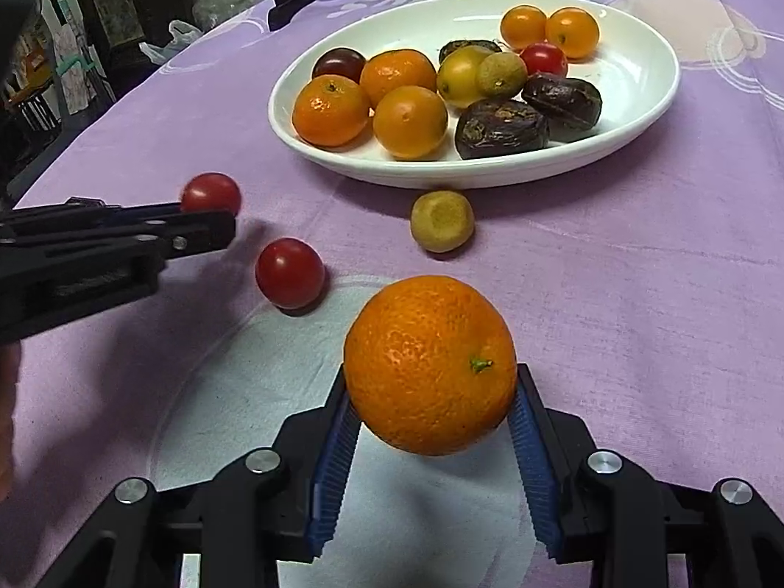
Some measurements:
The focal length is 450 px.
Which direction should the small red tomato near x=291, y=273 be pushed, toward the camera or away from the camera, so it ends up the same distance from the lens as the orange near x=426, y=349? toward the camera
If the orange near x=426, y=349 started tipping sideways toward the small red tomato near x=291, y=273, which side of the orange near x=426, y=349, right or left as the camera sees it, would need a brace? left
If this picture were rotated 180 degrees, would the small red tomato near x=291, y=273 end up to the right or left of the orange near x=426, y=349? right
